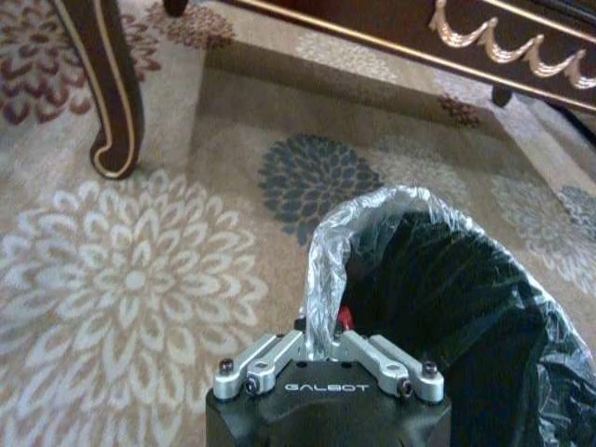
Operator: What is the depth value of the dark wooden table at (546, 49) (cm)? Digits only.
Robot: 58.0
